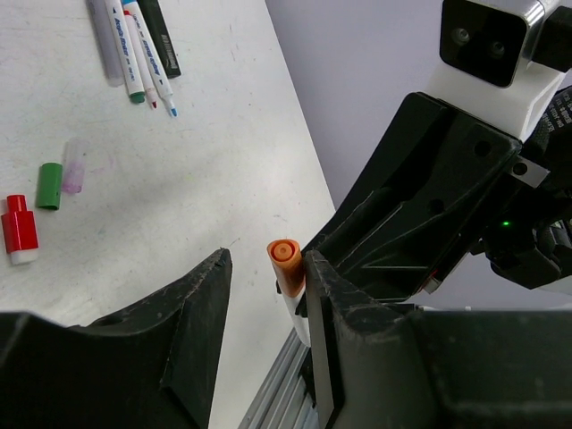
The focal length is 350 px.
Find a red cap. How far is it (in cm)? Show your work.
Location: (19, 225)
Edge pixels: (13, 194), (22, 249)
Size in pixels = √((22 − 13)² + (249 − 194)²) = 56 px
Physical size ≈ 3.4 cm
Depth = focal length × physical size / size in pixels = 350 × 3.4 / 56 = 21.2 cm
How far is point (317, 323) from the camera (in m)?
0.092
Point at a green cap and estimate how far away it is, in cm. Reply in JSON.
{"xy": [50, 172], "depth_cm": 23.0}
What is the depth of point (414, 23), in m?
0.597
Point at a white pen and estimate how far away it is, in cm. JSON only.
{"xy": [146, 76], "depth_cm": 32.3}
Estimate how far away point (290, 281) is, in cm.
14.1
